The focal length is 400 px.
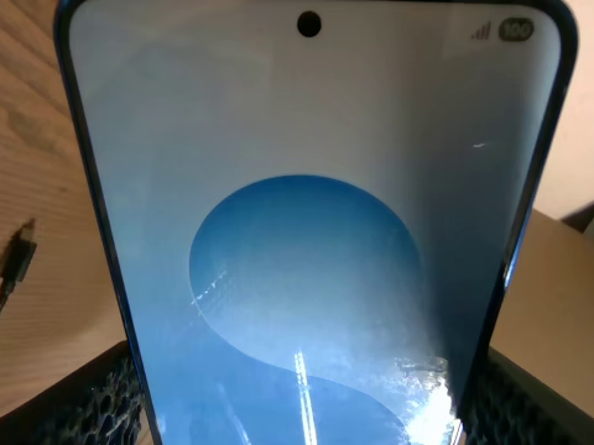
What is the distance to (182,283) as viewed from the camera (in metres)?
0.077

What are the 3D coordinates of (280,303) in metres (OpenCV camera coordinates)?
(-0.003, 0.016, 0.078)

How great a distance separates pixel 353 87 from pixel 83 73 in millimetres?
42

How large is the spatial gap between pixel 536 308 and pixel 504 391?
35.23 inches

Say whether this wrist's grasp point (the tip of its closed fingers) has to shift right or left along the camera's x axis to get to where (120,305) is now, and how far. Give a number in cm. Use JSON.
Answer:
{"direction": "left", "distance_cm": 3.7}

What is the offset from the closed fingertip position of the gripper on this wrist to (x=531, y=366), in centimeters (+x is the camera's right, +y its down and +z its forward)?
(48.0, 26.2, 71.0)

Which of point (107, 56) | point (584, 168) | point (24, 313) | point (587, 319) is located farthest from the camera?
point (587, 319)

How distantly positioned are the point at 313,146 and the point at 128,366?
6.1 centimetres

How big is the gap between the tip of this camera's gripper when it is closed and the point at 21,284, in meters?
0.224

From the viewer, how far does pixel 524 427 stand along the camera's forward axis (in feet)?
0.220

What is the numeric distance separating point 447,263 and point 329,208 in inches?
0.94

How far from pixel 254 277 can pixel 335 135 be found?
0.030 metres

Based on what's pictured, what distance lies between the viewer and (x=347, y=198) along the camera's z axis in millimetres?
69

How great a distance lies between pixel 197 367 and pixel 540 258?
930 millimetres

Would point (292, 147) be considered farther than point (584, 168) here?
No

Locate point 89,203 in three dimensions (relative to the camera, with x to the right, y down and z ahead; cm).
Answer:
(-12.8, -1.2, 25.2)

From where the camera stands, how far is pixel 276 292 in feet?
0.253

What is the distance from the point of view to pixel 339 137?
0.064 metres

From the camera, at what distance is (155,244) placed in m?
0.074

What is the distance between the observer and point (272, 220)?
7.1 cm

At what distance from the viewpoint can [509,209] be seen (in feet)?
0.221

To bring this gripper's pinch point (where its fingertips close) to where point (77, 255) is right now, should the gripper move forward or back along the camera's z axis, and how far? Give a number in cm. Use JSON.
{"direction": "forward", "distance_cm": 17.3}

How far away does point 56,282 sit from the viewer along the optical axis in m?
0.266

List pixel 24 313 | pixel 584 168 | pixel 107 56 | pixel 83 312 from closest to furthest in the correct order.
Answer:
pixel 107 56 < pixel 24 313 < pixel 83 312 < pixel 584 168

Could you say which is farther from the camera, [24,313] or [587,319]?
[587,319]

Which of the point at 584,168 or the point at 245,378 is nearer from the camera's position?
the point at 245,378

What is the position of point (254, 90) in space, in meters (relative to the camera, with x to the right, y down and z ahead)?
(-0.007, -0.020, 0.062)
